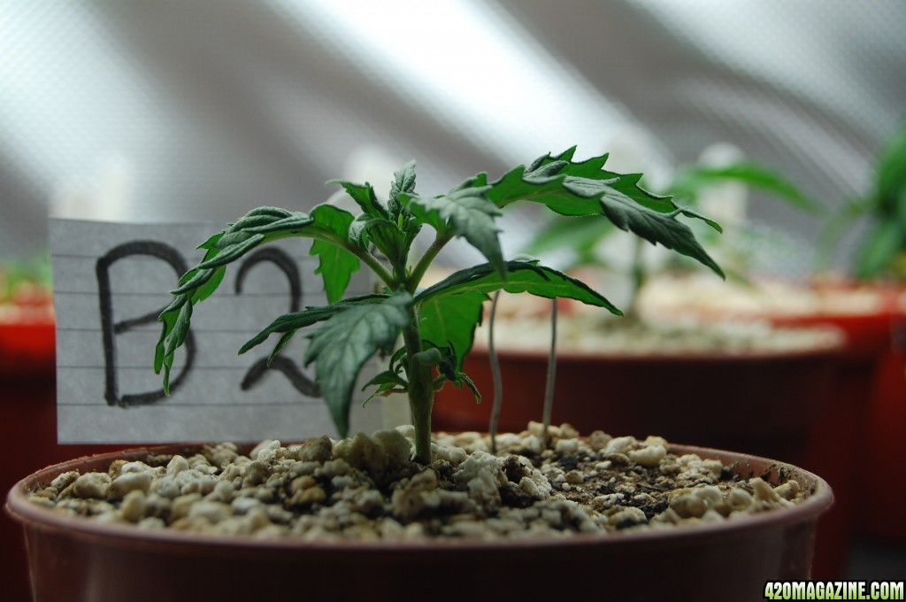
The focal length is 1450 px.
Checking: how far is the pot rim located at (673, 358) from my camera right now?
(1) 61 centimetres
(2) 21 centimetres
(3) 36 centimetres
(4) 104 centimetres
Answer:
(3) 36 centimetres
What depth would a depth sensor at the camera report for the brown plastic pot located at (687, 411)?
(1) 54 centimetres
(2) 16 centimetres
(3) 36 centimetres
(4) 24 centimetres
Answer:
(3) 36 centimetres
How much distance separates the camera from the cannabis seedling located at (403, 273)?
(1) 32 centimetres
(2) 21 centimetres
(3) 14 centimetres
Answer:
(2) 21 centimetres
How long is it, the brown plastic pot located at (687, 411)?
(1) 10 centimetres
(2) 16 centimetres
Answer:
(1) 10 centimetres
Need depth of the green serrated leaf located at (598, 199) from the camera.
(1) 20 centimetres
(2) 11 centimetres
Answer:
(1) 20 centimetres
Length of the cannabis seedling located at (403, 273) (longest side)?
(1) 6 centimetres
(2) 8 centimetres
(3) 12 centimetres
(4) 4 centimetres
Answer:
(2) 8 centimetres
